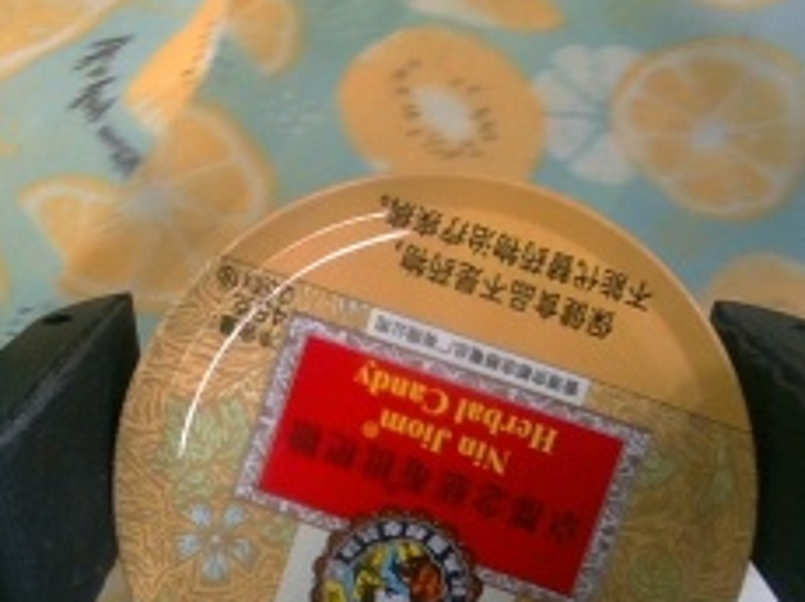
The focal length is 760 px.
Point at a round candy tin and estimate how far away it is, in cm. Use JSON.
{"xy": [435, 453], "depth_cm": 7.4}
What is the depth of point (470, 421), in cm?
7.4
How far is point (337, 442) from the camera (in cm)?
7.5
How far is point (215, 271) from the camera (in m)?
0.076
